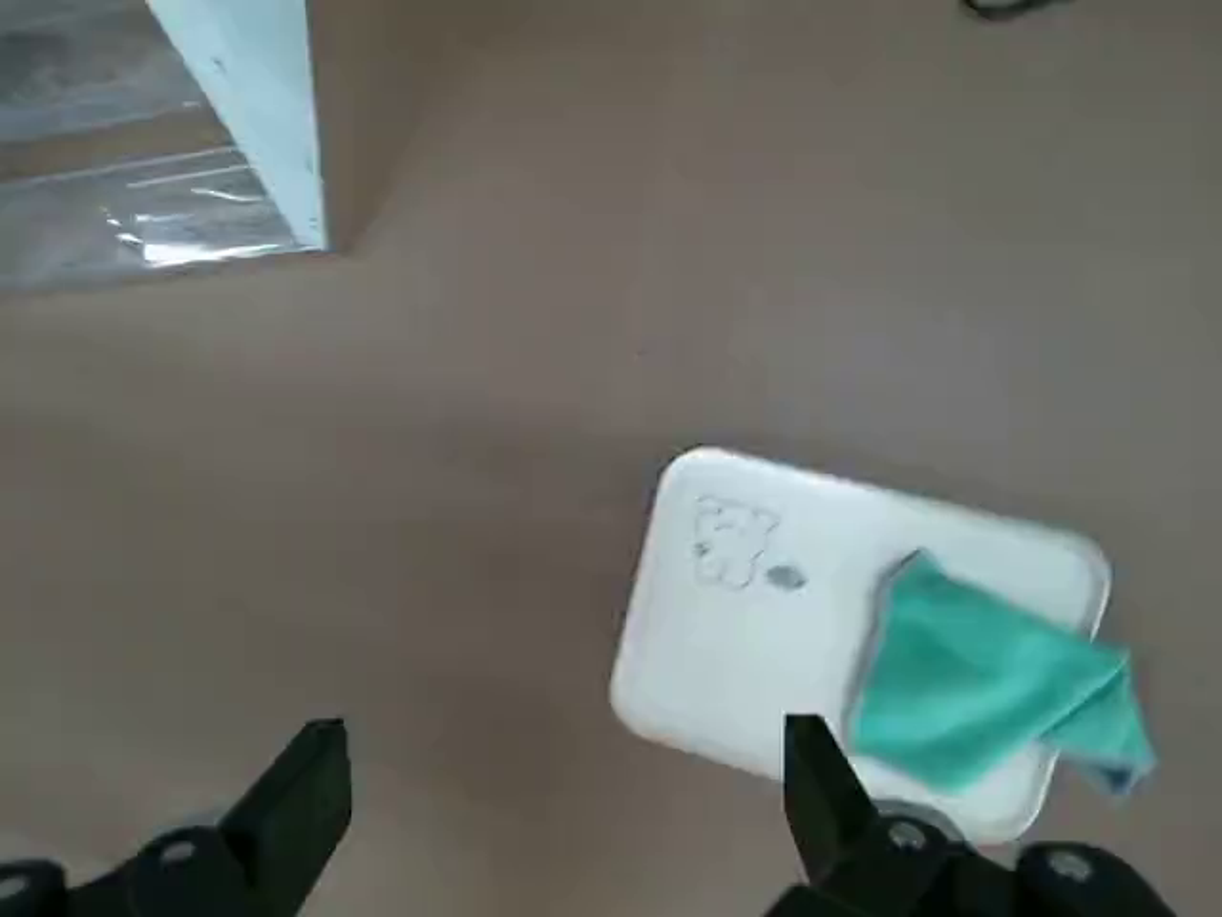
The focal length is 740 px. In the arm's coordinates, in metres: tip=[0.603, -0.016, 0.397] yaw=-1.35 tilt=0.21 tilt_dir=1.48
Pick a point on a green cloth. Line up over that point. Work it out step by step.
Green cloth: at (984, 681)
Going straight down, the gripper lands at: (711, 508)
Error right in the image ≈ 0.177 m
Error up in the image ≈ -0.105 m
Image right, in the arm's axes = (cos(yaw), sin(yaw)) = (cos(-1.35), sin(-1.35)) = (0.219, -0.976)
Image up, in the arm's axes = (-sin(yaw), cos(yaw)) = (0.976, 0.219)
Move = error right × image right + error up × image up = 0.177 × (0.219, -0.976) + (-0.105) × (0.976, 0.219) = (-0.064, -0.196) m
New position = tip + move = (0.603, -0.016) + (-0.064, -0.196) = (0.539, -0.212) m
Distance to move = √((-0.064)² + (-0.196)²) = 0.206 m
Lined up before the move (within 0.02 m)? 0.206 ≥ 0.02, so no
